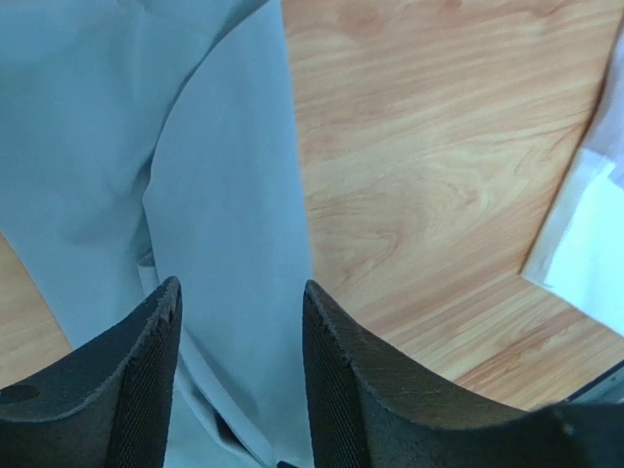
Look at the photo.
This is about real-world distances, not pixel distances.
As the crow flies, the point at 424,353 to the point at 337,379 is 8.1 inches.
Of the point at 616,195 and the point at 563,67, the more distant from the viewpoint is the point at 616,195.
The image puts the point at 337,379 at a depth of 3.6 inches.
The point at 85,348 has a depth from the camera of 3.6 inches.
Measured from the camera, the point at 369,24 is 8.3 inches away.
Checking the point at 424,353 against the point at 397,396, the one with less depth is the point at 397,396.
